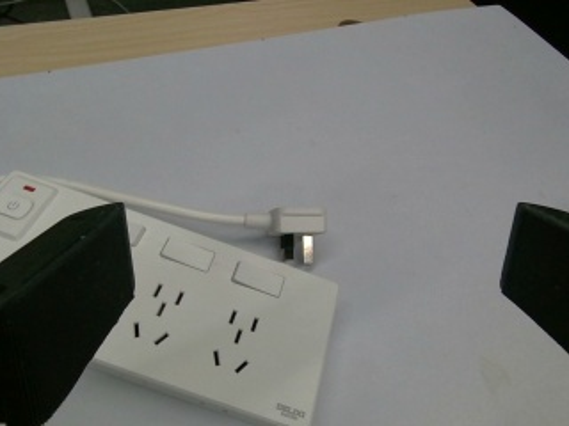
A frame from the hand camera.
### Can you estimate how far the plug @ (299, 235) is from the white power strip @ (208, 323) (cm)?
about 8.3 centimetres

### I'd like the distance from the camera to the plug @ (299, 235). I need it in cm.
about 25.7 centimetres

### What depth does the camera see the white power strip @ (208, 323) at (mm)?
about 209 millimetres

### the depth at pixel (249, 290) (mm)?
about 223 millimetres

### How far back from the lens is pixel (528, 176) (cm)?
about 36.1 centimetres

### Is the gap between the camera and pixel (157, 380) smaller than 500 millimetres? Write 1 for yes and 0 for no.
1

